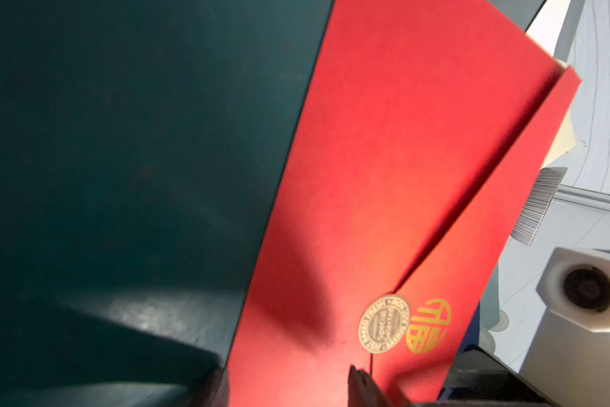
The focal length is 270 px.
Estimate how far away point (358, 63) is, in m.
0.075
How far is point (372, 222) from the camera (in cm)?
9.4
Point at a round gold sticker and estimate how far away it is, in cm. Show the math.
Position in the image: (384, 322)
Endpoints: (363, 347), (405, 299)
Apparent span = √((405 - 363)² + (347 - 299)²) = 64 px
True span ≈ 2.4 cm
Distance from the camera = focal length × true span / apparent span = 270 × 2.4 / 64 = 10.1 cm
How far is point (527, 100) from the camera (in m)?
0.101
